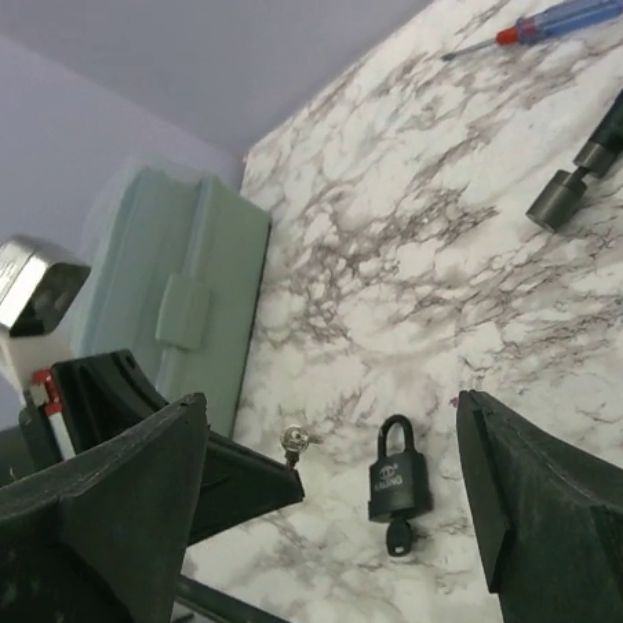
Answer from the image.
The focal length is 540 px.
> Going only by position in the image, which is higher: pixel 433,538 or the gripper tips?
In the image, the gripper tips appear higher than pixel 433,538.
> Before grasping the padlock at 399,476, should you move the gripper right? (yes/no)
Yes.
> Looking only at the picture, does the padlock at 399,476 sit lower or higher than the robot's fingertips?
The padlock at 399,476 is lower in the picture.
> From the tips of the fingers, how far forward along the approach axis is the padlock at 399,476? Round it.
Roughly 11 cm ahead of the tips.
